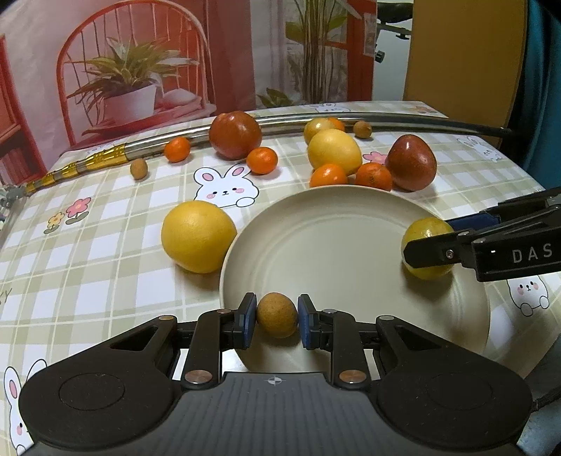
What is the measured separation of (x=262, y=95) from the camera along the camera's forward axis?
636 mm

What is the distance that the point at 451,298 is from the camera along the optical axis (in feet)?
0.54

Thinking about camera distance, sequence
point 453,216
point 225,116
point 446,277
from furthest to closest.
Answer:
point 225,116 → point 453,216 → point 446,277

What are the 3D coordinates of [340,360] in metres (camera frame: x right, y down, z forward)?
(0.019, 0.036, 0.068)

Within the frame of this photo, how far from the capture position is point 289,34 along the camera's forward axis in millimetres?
527

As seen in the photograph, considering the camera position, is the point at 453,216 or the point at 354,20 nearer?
the point at 453,216

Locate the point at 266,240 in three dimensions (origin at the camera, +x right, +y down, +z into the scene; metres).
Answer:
(-0.007, 0.003, 0.203)

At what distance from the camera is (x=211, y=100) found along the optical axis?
60.5 cm

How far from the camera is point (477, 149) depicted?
35.7 centimetres

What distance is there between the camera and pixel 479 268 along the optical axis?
0.10m

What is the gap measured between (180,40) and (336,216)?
0.57m

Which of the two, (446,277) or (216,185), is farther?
(216,185)

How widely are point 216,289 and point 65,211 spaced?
26.2 centimetres

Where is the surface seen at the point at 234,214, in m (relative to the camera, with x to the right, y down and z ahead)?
(-0.039, -0.022, 0.247)

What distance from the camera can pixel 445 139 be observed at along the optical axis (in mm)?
374

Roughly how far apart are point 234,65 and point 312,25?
9.42 inches

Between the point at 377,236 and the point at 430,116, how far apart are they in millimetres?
347

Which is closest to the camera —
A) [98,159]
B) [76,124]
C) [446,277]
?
[446,277]

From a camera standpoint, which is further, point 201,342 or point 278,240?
point 278,240

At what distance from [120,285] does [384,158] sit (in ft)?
1.11

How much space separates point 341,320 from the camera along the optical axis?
9.6 cm

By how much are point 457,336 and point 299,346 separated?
4.49 inches

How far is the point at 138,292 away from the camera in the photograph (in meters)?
0.19
